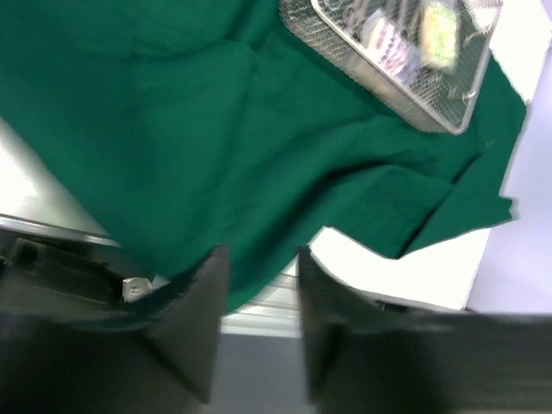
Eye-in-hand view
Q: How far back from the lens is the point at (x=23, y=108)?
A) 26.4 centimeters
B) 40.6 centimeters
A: A) 26.4 centimeters
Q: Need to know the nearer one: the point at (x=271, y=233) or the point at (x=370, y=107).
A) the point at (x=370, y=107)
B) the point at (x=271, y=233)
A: B) the point at (x=271, y=233)
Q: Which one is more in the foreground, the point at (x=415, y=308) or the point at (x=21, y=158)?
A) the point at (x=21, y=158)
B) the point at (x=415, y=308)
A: A) the point at (x=21, y=158)
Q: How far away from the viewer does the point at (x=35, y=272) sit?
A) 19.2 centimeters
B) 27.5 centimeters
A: A) 19.2 centimeters
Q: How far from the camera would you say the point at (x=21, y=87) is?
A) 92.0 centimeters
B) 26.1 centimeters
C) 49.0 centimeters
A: B) 26.1 centimeters
